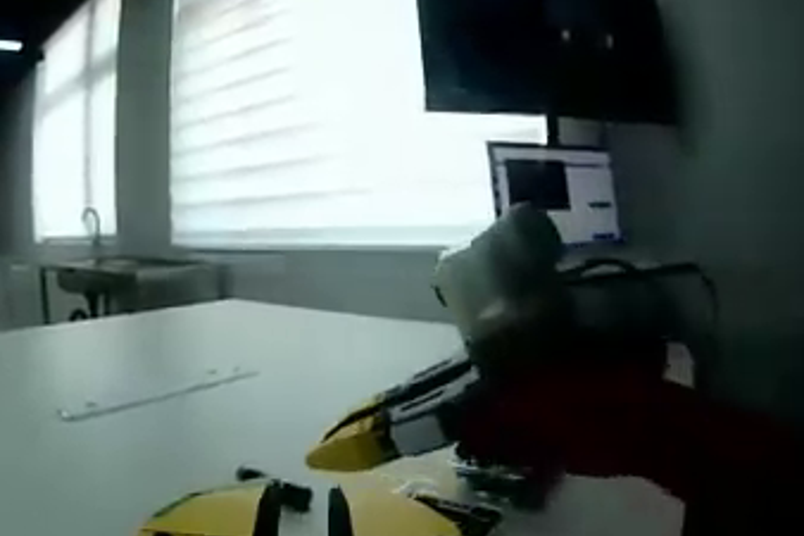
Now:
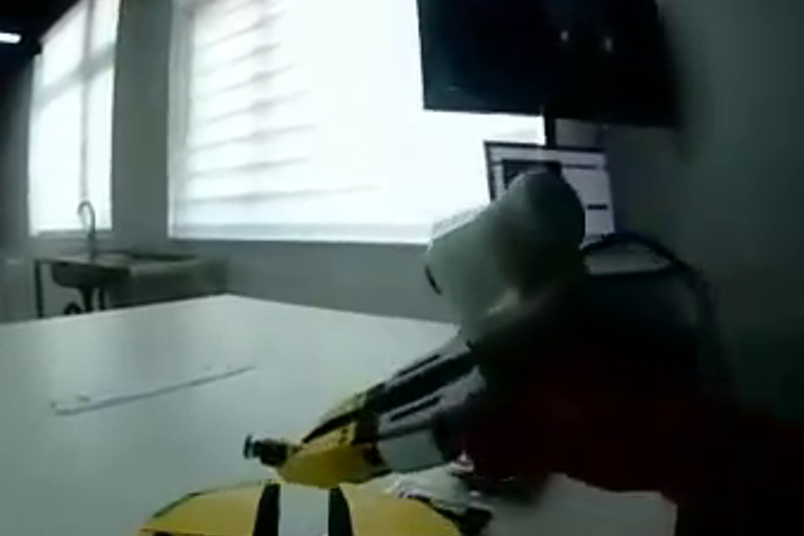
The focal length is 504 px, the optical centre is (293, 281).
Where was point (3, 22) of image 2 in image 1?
[4, 30]
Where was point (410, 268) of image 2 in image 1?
[414, 272]
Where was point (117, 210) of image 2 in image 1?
[121, 216]
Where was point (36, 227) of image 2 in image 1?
[41, 234]
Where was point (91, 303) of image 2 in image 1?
[97, 309]
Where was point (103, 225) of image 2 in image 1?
[107, 231]
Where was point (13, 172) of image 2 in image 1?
[16, 179]
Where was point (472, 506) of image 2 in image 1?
[478, 506]
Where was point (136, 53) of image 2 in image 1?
[137, 58]
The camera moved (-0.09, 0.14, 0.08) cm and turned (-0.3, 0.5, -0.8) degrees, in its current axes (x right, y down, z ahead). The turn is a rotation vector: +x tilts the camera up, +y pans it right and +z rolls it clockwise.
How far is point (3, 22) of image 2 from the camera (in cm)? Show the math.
Same point in image 1: (4, 30)
Lens distortion: too large to triangulate
Depth ≈ 381.4 cm
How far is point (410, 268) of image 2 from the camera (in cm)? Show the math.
Same point in image 1: (414, 272)
Lens distortion: small
With the camera's turn undone = (414, 272) rotated by (0.3, -0.5, 0.8) degrees = (410, 271)
Parallax in y = 271 - 268 = 3 px, too small to triangulate
Depth ≈ 172.9 cm
